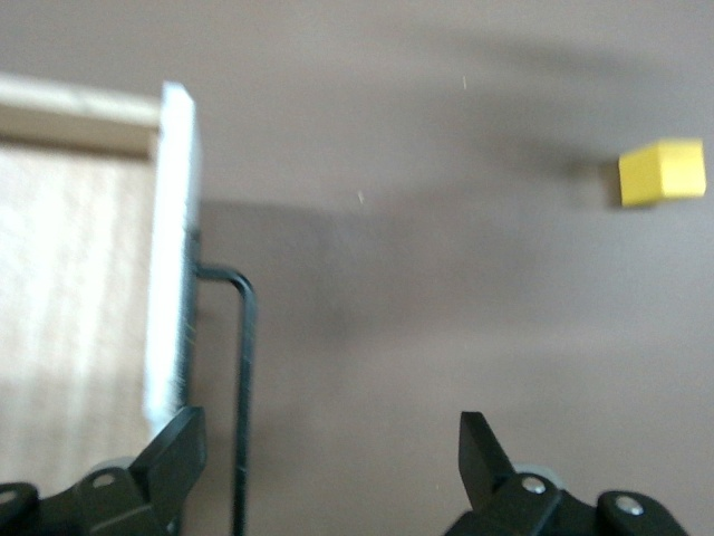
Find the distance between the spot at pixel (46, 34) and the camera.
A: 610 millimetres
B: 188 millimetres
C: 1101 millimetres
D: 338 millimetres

D

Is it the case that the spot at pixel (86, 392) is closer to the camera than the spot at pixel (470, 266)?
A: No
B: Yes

B

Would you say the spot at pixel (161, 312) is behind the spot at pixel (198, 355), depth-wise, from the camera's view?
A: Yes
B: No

B

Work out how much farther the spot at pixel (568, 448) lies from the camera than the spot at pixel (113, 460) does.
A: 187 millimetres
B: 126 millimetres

A

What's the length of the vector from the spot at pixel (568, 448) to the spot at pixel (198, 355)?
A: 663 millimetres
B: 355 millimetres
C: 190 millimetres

B

